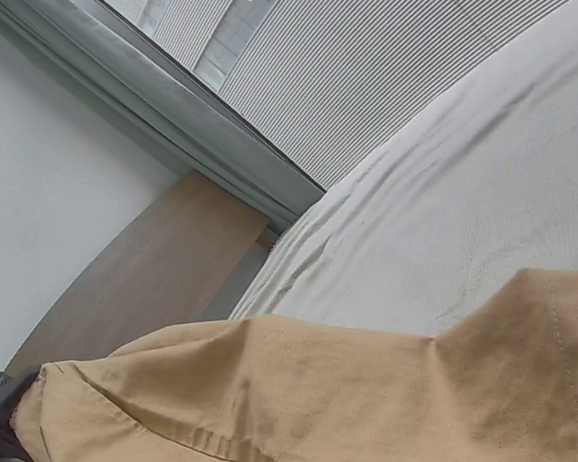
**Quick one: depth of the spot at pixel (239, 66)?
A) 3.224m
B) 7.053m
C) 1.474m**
C

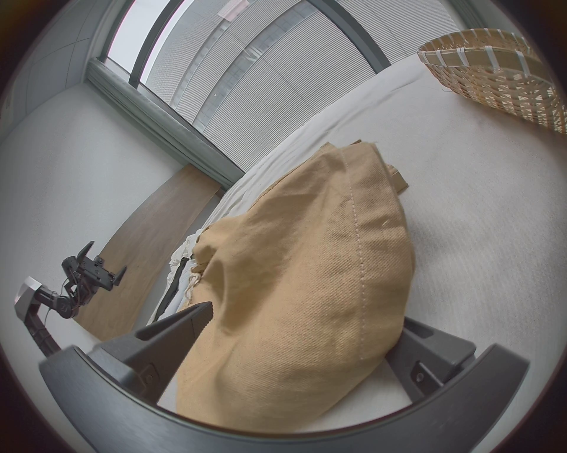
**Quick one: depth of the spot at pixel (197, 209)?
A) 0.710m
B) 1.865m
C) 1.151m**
C

